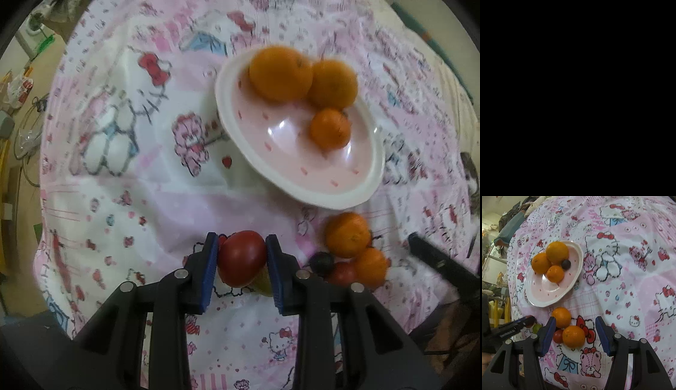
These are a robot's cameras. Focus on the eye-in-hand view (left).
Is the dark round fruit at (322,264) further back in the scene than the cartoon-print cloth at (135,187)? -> Yes.
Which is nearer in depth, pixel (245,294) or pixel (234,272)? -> Pixel (234,272) is in front.
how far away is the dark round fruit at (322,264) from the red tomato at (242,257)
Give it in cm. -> That's roughly 9 centimeters.
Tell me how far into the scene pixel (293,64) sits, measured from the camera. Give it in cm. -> Somewhere near 13 centimeters.
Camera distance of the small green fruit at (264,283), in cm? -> About 12 centimeters.
